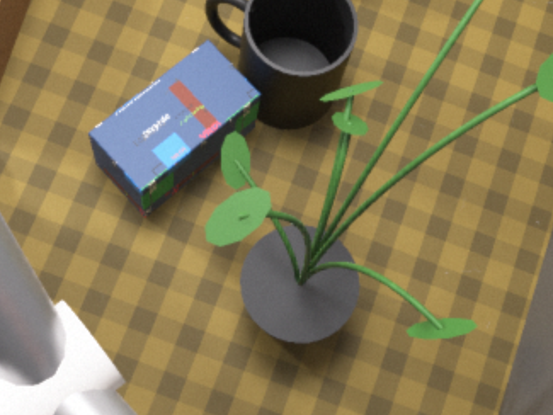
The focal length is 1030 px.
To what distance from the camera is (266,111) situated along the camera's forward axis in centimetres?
82.3

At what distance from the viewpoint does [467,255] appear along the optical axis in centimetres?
83.3

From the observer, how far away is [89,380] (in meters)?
0.561

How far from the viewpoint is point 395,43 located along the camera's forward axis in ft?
2.886
